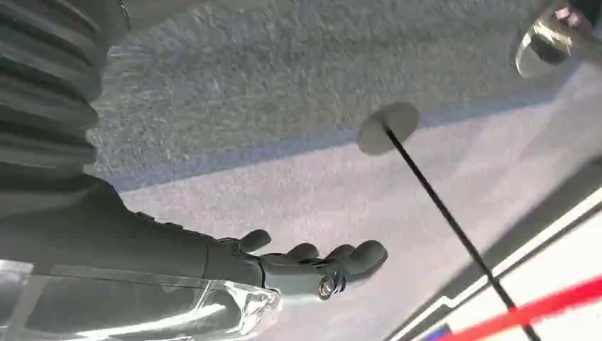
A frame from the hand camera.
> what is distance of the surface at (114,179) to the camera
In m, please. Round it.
1.09 m
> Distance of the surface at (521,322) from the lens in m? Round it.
0.49 m
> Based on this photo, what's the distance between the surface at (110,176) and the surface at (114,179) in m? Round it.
0.02 m
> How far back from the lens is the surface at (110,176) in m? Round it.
1.07 m
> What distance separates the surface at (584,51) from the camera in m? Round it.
1.16 m
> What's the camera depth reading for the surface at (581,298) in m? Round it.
0.50 m
